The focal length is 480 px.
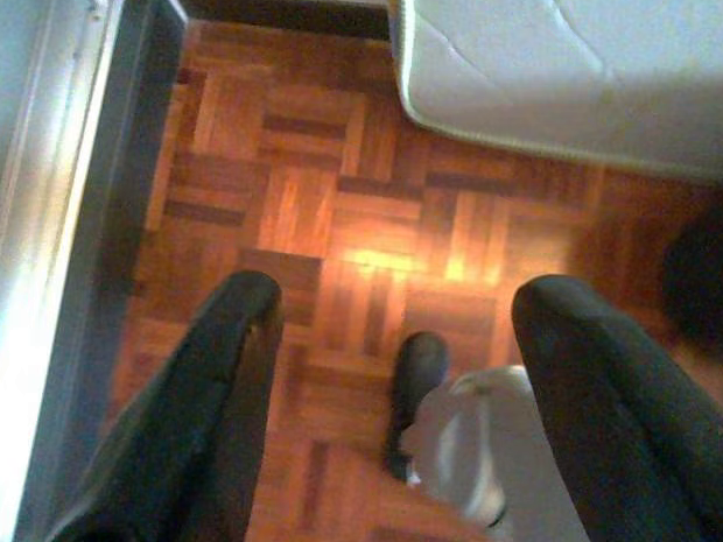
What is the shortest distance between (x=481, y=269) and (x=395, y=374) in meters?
0.19

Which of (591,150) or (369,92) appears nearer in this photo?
(591,150)

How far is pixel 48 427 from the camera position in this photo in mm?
551

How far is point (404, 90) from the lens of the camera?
46.9 centimetres

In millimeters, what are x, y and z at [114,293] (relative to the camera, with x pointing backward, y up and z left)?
(-651, -31, 342)

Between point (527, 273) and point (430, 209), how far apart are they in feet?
0.54

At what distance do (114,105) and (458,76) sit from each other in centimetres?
43.7

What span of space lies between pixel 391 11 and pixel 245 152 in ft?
1.29

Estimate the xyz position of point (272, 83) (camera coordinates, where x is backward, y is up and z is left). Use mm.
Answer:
(-709, 282, 135)

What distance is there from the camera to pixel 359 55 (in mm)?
705

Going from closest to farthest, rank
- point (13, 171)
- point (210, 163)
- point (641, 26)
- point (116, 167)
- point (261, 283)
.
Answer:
point (261, 283) < point (641, 26) < point (13, 171) < point (116, 167) < point (210, 163)

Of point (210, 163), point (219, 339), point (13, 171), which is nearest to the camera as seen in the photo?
point (219, 339)

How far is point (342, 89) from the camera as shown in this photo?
70.0 cm

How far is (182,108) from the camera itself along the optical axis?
0.71m

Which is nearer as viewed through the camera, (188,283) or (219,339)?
(219,339)

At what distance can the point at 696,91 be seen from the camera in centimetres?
38.8

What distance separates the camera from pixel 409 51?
403 millimetres

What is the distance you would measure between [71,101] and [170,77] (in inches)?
7.25

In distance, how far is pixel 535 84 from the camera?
41.6cm

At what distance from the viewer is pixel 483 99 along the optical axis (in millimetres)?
458

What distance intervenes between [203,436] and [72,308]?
61.1 cm

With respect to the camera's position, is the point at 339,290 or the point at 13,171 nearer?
the point at 13,171

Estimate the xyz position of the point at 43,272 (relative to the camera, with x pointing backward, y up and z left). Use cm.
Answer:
(-52.3, -0.1, 35.4)
